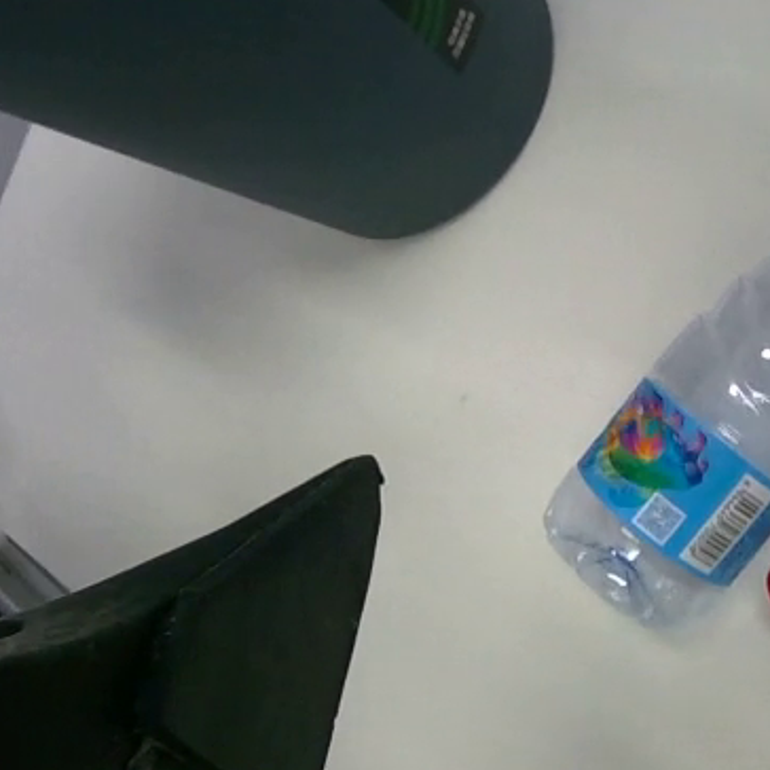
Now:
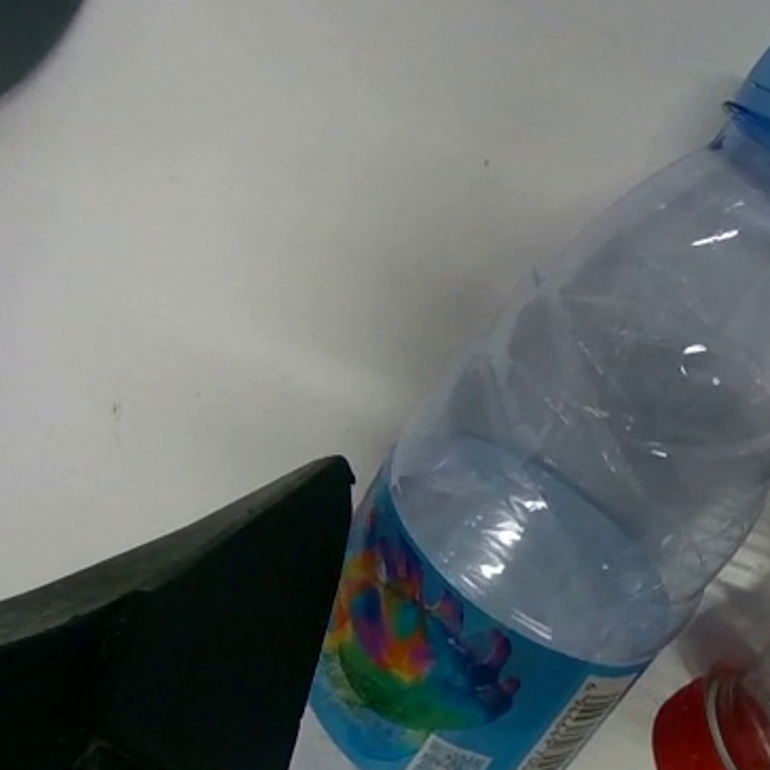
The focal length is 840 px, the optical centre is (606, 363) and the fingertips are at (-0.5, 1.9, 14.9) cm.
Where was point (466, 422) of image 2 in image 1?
[694, 340]
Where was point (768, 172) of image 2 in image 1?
out of view
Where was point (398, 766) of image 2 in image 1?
[634, 510]
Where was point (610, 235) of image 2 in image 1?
out of view
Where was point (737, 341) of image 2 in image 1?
out of view
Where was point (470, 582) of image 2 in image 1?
[689, 408]
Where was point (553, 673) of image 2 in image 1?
[727, 464]
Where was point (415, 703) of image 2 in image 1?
[649, 472]
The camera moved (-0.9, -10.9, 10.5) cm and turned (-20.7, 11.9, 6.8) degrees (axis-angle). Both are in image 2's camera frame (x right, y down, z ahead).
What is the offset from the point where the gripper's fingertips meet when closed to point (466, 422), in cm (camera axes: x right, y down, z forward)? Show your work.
Same point in image 1: (694, 340)
Lens distortion: small
Without the rotation = (694, 340) rotated by (20.7, -11.9, -6.8) degrees = (494, 18)
Shift in y = 18 - 422 = -404 px
Pixels from centre = 18 - 363 = -345 px
Depth = (focal length · move down - pixels from centre · move ahead) / shift = (840 · (-10.9) - (-345) · 10.5) / (-404) = (-9156 - (-3622.5)) / (-404) = -5533.5 / (-404) = 13.7 cm
Right of the camera = (x - centre x) · depth / focal length = (466 - 606) · 13.7 / 840 = -2.3 cm
Down from the camera = (y - centre y) · depth / focal length = (422 - 363) · 13.7 / 840 = 1.0 cm
From the fingertips = (right, down, depth) - fingertips = (-2.3, 1.0, 13.7) - (-0.5, 1.9, 14.9) = (-1.8, -0.9, -1.2) cm
Is that point where the fingertips would close? maybe
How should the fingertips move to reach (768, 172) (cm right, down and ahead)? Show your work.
Same point in image 1: out of view, so can't triangulate
Depth by eye ≈ 13.9 cm
Right of the camera = (x - centre x) · depth / focal length = (768 - 606) · 13.9 / 840 = 2.7 cm
Down from the camera = (y - centre y) · depth / focal length = (172 - 363) · 13.9 / 840 = -3.2 cm
From the fingertips = (right, down, depth) - fingertips = (2.7, -3.2, 13.9) - (-0.5, 1.9, 14.9) = (3.2, -5.1, -1.0) cm
Is that point where the fingertips would close? no
